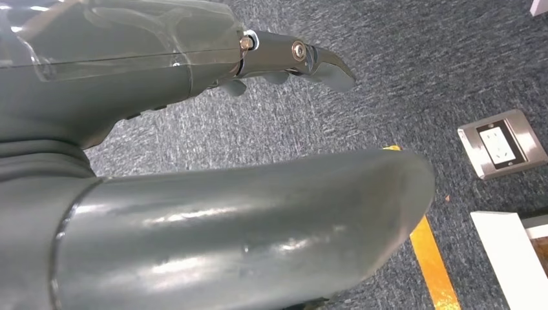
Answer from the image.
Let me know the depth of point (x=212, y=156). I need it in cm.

Approximately 62.8 centimetres

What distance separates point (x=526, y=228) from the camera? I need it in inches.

Approximately 15.5 inches

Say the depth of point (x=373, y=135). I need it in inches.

Approximately 21.1 inches

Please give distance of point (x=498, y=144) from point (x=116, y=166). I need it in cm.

Approximately 78.1 centimetres

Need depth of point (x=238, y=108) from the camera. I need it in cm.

Approximately 63.1 centimetres

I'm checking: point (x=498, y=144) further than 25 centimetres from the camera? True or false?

True

